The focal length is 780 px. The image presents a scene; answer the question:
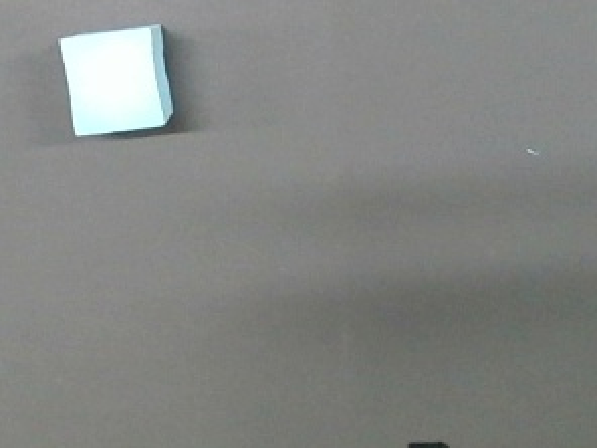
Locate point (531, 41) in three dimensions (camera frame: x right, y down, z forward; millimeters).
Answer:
(160, -126, 550)

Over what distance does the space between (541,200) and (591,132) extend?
0.059m

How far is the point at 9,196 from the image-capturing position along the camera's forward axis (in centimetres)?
55.2

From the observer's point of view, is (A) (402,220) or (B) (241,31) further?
(A) (402,220)

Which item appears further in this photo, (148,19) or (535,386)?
(535,386)

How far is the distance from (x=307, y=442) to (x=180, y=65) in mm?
305

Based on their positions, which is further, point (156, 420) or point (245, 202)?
point (156, 420)

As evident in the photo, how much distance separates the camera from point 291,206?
56.8cm

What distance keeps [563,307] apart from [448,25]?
0.228 metres

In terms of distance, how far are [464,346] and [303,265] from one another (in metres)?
0.139

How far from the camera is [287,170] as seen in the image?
0.561m

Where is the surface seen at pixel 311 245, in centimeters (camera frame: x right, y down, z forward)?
(0.8, 1.5, 57.7)

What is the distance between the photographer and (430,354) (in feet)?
1.986

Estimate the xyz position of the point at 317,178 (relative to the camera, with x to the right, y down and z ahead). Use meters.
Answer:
(0.013, -0.033, 0.564)

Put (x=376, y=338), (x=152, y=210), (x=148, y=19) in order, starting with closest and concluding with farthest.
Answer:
(x=148, y=19) < (x=152, y=210) < (x=376, y=338)

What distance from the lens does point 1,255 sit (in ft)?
1.845

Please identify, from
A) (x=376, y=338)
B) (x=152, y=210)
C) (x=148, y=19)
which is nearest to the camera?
(x=148, y=19)

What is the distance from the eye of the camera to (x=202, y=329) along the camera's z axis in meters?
0.588

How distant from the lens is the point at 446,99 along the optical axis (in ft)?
1.826

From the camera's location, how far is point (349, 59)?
1.785 feet

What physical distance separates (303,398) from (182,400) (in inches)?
3.67

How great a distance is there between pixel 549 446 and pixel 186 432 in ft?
0.931

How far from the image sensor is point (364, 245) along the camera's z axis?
580 mm
